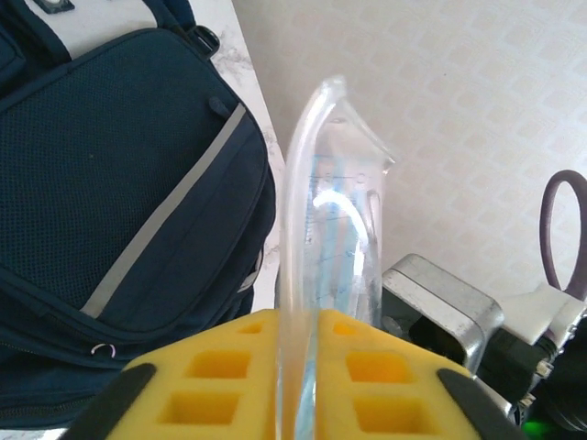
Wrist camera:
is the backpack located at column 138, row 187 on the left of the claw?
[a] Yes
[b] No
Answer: a
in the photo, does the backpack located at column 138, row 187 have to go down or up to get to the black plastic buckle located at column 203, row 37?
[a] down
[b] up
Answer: b
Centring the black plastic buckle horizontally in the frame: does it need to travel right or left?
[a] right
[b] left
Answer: a
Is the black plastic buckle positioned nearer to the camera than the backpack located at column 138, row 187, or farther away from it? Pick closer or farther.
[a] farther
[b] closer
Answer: a
